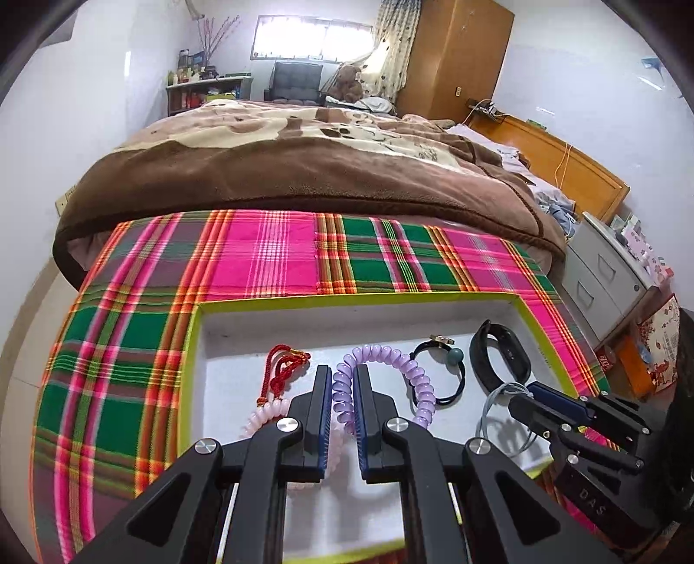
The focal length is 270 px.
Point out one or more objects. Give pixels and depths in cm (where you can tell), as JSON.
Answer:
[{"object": "purple spiral hair tie", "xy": [391, 357]}, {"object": "plaid cloth", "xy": [269, 256], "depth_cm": 24.5}, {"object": "grey drawer cabinet", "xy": [607, 278]}, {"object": "black wristband", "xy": [499, 356], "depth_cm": 20.9}, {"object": "grey cord hair tie", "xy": [489, 406]}, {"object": "teal bead", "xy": [455, 355], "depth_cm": 18.9}]

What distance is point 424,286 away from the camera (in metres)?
0.252

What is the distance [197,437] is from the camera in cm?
11.9

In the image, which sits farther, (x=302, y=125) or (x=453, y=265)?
(x=302, y=125)

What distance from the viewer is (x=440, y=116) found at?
5.452 ft

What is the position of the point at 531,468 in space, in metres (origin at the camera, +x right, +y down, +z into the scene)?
(0.143, 0.125, 0.135)

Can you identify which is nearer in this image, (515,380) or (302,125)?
(515,380)

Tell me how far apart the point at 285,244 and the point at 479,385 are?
221 mm

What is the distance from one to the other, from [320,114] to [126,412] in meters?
1.343

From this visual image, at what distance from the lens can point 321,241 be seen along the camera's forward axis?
273 mm

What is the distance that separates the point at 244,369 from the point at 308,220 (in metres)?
0.193

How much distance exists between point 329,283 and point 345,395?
0.132 meters

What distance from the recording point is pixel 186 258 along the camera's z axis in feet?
0.734

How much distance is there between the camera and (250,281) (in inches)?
8.70

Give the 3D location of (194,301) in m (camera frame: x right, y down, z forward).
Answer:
(-0.122, -0.002, 0.194)

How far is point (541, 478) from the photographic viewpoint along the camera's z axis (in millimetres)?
131

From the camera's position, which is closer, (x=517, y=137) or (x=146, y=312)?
(x=146, y=312)

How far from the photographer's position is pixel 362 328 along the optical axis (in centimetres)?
19.7
